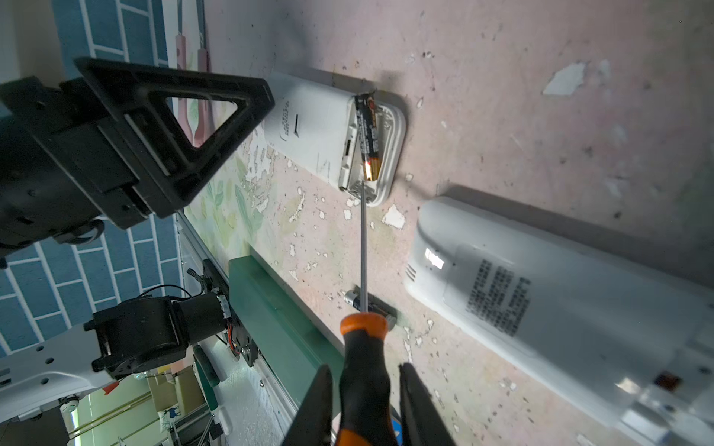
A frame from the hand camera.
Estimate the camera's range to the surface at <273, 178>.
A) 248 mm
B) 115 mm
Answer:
A) 248 mm
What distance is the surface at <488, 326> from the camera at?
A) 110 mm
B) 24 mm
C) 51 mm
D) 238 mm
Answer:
A) 110 mm
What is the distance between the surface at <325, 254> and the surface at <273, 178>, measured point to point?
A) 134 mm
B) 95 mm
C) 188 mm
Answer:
B) 95 mm
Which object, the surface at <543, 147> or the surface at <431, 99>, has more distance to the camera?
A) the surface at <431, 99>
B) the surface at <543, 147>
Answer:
A) the surface at <431, 99>
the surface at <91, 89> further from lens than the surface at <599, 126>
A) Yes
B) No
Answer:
A) Yes
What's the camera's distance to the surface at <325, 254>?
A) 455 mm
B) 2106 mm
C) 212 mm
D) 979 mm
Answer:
C) 212 mm
